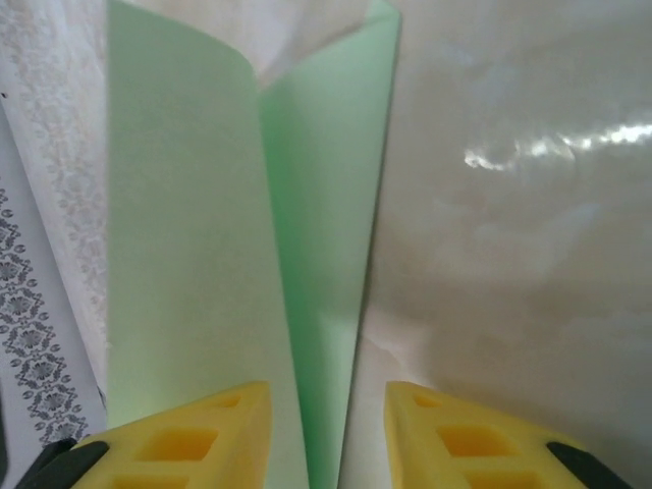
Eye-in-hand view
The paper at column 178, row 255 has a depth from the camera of 8.4 centimeters.
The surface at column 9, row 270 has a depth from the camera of 61.4 centimeters.
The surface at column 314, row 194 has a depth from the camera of 10.9 centimeters.
